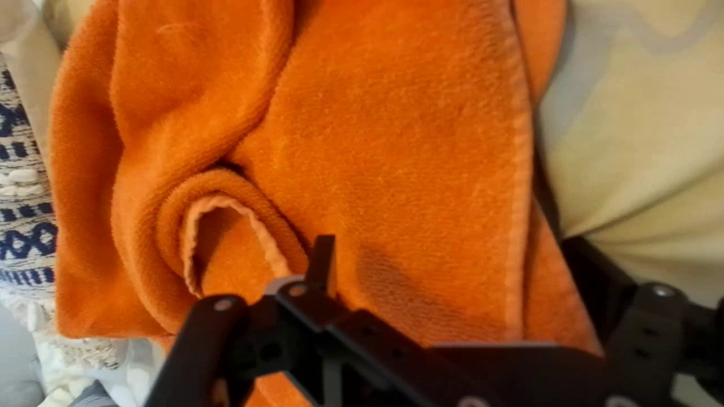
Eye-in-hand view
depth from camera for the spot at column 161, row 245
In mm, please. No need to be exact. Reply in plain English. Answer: It's about 234 mm away.
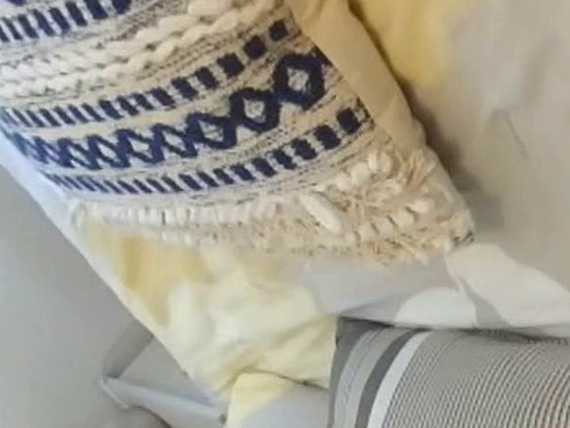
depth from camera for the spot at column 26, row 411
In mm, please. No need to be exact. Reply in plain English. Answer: It's about 1721 mm away.
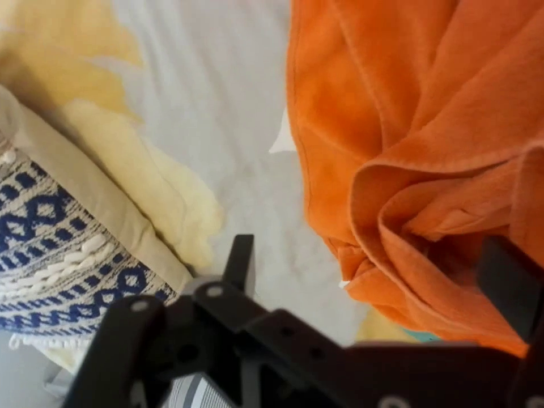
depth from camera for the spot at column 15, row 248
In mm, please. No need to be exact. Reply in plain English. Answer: It's about 465 mm away.
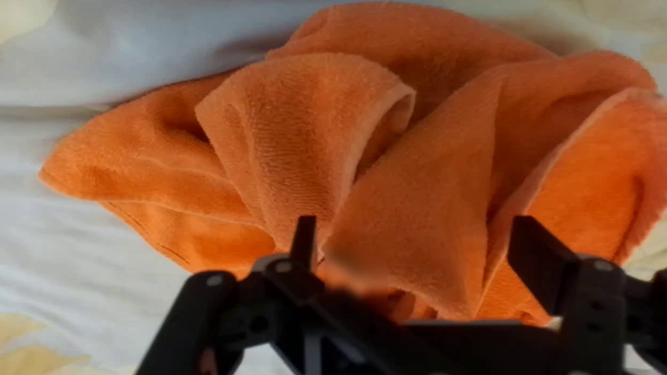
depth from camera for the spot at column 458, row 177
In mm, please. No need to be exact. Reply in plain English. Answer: It's about 184 mm away.
